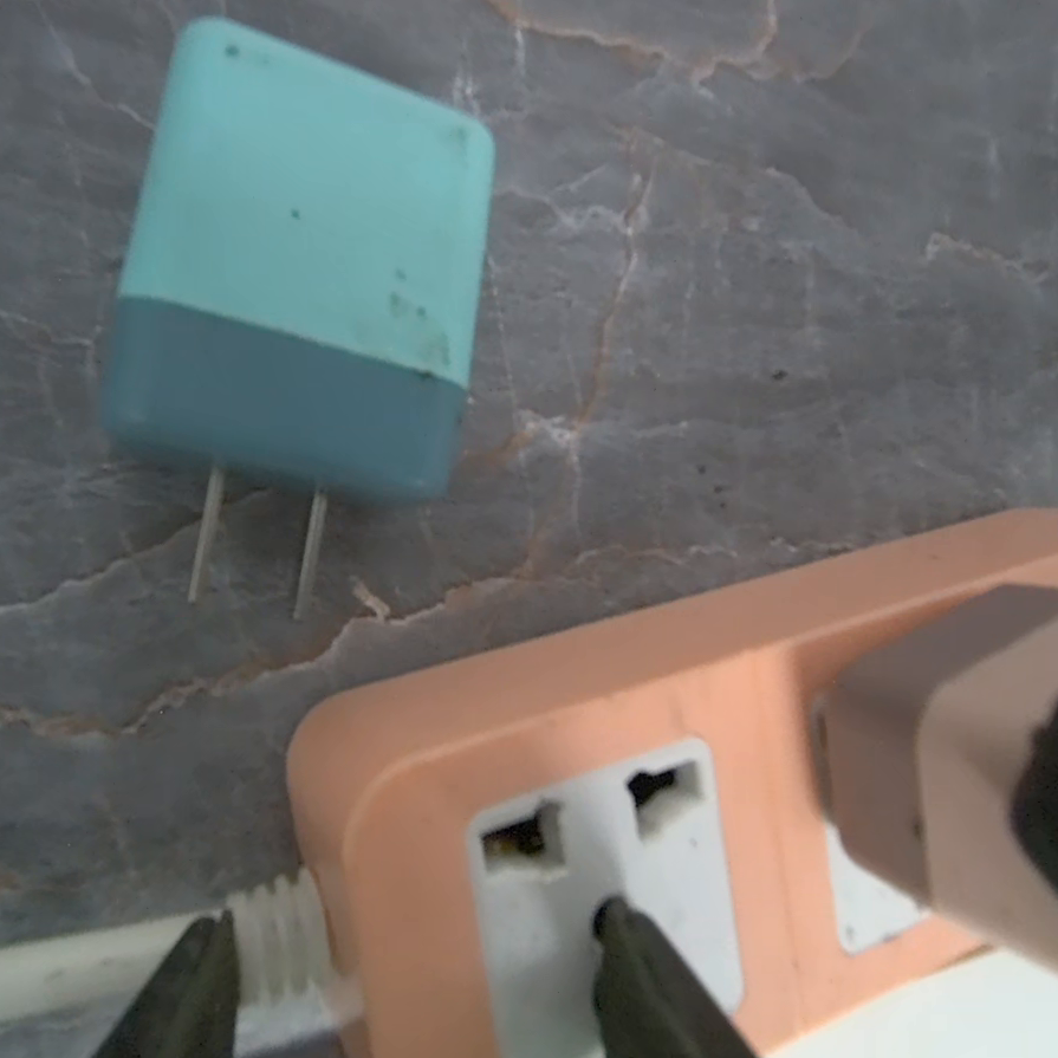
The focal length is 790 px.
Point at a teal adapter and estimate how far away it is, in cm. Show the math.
Position in the image: (291, 351)
Edges: (117, 292), (471, 353)
Apparent span = √((471 - 117)² + (353 - 292)²) = 359 px
Actual span ≈ 4.0 cm
Depth = focal length · actual span / apparent span = 790 · 4.0 / 359 = 8.8 cm
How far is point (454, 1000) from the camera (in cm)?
8.7
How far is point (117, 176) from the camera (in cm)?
10.8
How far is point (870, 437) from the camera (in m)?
0.149
